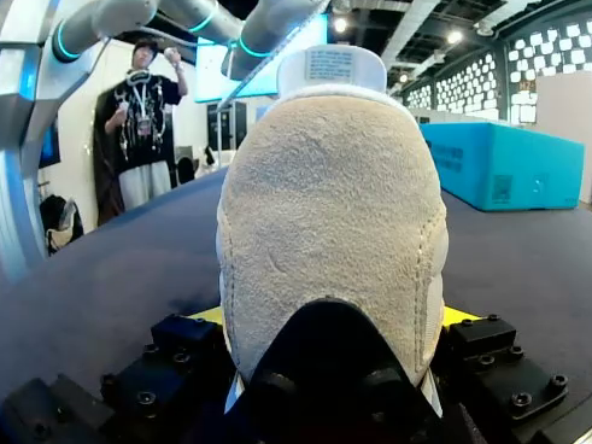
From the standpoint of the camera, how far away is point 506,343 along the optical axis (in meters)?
0.055

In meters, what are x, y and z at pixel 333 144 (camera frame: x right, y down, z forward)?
(0.009, -0.020, 0.062)

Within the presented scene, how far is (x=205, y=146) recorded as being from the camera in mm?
4270

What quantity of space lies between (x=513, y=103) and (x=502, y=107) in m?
0.334

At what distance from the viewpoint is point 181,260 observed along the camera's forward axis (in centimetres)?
24.2

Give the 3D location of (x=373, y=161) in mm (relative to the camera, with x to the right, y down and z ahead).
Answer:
(19, -15, 61)

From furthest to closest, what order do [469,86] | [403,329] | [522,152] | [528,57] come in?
[469,86], [528,57], [522,152], [403,329]

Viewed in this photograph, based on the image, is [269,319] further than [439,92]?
No

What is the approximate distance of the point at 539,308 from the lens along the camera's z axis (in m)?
0.114

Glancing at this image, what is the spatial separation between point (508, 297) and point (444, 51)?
7021 mm

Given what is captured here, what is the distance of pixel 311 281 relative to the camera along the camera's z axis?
0.210 feet

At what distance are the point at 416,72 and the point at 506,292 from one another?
7.349 meters

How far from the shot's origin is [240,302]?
72 millimetres

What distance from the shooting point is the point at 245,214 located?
0.072m

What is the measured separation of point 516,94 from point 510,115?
528 millimetres

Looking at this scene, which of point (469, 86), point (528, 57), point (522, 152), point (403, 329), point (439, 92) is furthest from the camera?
point (439, 92)

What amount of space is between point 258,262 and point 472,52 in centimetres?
726.0

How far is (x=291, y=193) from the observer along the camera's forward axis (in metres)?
0.065

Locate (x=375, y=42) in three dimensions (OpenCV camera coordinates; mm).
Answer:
(1814, -4470, 4941)

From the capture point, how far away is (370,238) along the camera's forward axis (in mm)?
62

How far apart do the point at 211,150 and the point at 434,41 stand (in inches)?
224.48

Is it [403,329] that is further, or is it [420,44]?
[420,44]

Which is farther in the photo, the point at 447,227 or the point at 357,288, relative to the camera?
the point at 447,227
